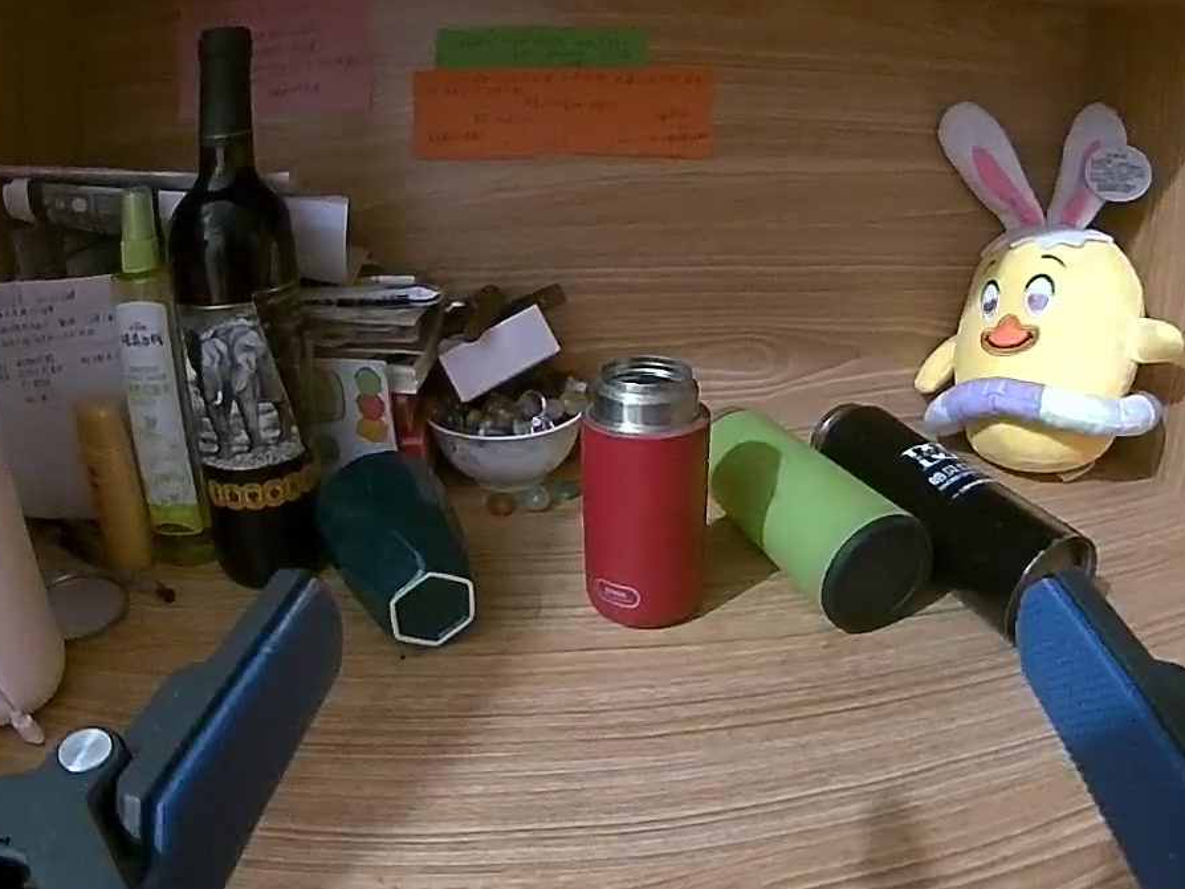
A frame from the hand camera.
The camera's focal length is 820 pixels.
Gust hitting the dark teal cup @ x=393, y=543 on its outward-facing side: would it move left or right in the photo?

right

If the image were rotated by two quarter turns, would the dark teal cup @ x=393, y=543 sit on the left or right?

right

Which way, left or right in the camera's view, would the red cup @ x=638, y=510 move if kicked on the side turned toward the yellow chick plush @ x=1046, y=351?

left

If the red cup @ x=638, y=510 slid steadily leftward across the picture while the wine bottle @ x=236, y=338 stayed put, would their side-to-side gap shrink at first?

yes

